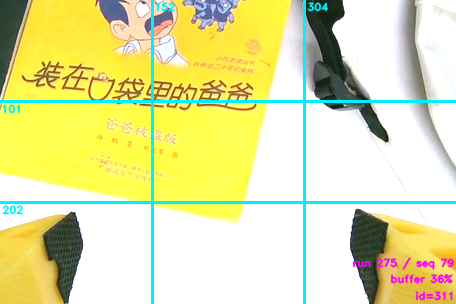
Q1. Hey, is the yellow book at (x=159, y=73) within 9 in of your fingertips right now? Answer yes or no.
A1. Yes

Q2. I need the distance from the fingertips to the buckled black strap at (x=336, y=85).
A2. 5.1 in

